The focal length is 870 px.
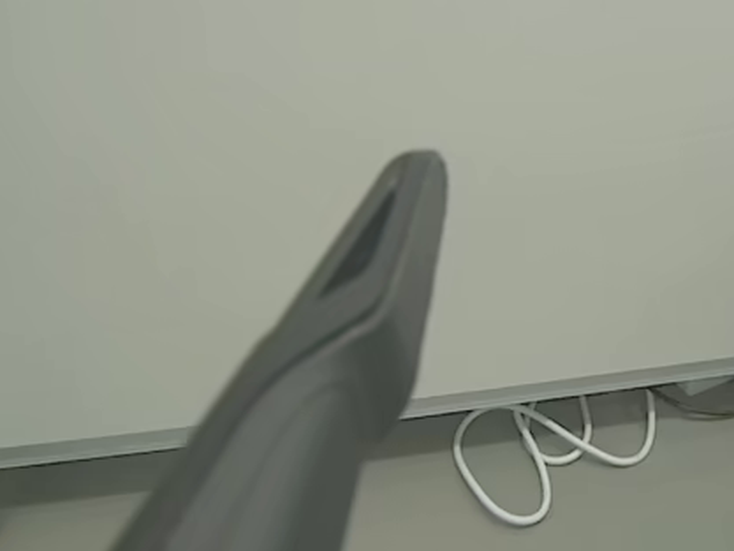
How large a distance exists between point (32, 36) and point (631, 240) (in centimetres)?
49.3

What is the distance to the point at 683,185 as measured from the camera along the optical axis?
72.4 cm

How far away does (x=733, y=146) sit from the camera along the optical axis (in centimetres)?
70.2

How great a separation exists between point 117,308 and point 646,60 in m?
0.48

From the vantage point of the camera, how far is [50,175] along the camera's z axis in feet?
2.44

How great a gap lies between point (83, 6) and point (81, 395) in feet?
1.12

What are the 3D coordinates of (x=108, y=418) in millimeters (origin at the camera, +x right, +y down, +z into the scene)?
(-210, 116, 862)

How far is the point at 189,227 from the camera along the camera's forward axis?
762mm

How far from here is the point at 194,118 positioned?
713 millimetres

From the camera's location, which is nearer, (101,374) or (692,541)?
(692,541)

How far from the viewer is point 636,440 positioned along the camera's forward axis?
859 mm

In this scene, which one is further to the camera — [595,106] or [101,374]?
[101,374]

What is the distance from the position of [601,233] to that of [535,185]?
0.08m

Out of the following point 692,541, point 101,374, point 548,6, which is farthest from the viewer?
point 101,374

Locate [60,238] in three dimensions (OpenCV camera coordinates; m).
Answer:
(-0.230, -0.034, 0.772)

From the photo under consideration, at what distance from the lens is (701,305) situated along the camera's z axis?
2.589 ft

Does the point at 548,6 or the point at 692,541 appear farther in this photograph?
the point at 692,541

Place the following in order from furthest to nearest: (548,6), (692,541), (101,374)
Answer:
(101,374)
(692,541)
(548,6)

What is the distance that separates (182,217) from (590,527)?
0.43 m

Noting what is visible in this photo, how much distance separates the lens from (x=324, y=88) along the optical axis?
2.277ft

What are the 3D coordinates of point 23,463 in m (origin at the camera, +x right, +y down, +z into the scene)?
(-0.281, 0.155, 0.889)

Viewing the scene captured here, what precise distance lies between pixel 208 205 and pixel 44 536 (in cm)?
34.4

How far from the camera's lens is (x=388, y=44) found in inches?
26.48
